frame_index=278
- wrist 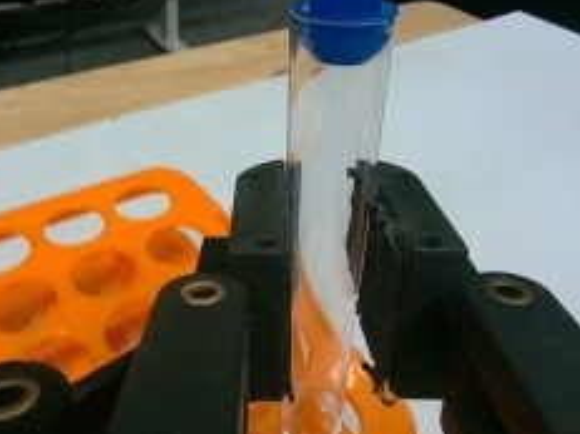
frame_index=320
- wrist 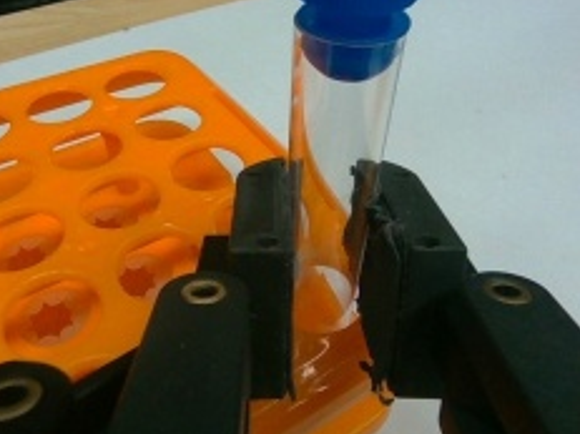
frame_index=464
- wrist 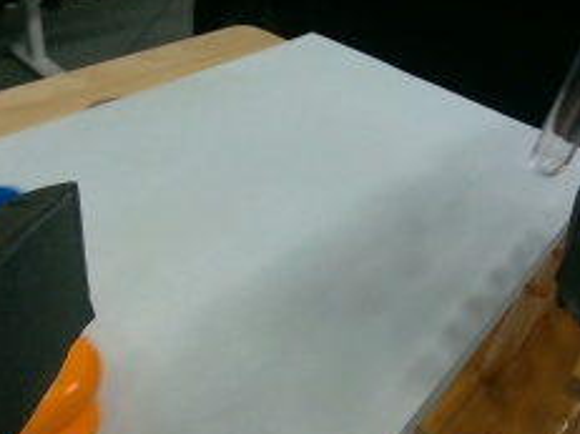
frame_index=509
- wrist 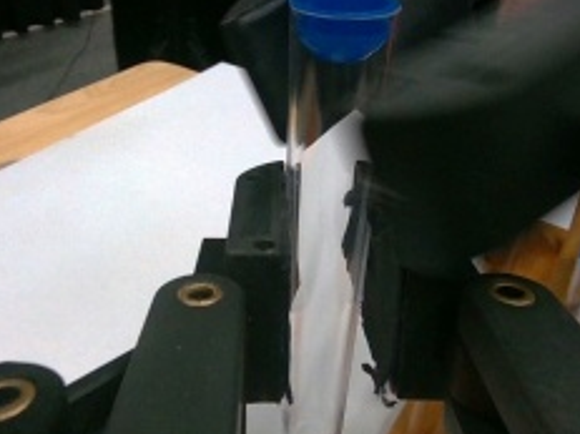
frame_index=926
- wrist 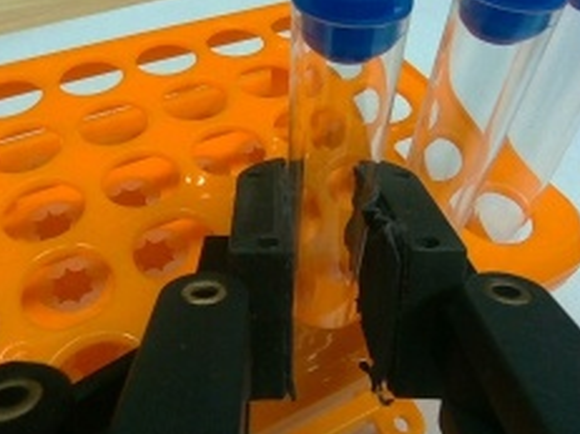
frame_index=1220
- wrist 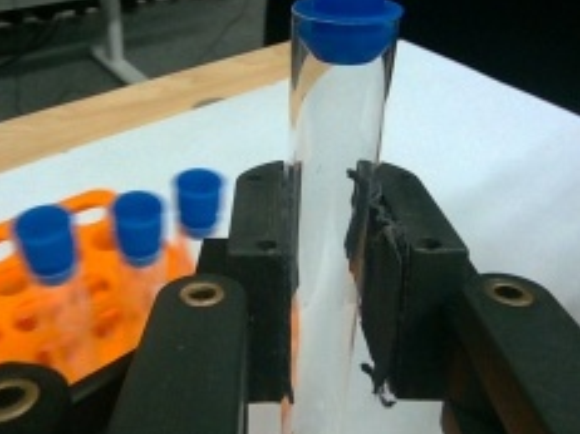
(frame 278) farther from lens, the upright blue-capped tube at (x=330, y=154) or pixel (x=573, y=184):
Pixel (x=573, y=184).
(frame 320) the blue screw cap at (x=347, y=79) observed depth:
6 cm.
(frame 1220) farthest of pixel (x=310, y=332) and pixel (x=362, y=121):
Pixel (x=310, y=332).
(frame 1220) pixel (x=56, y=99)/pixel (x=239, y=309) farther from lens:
Pixel (x=56, y=99).
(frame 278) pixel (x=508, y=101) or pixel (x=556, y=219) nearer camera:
Pixel (x=556, y=219).
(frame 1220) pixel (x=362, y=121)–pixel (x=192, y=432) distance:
4 cm.
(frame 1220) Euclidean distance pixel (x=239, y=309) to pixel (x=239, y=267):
1 cm.
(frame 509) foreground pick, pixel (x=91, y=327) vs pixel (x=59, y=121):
Pixel (x=91, y=327).
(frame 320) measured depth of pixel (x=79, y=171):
13 cm.
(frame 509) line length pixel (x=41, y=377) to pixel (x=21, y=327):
25 cm.
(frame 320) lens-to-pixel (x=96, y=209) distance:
12 cm.
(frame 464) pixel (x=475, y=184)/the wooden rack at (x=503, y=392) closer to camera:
The wooden rack at (x=503, y=392).
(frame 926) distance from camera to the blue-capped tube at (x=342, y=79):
6 cm.
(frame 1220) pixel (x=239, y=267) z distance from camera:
8 cm.
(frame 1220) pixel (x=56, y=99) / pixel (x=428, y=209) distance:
177 cm.
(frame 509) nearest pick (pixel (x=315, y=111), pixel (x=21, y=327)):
Pixel (x=315, y=111).
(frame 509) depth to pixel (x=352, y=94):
7 cm.
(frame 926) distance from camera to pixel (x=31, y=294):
11 cm.
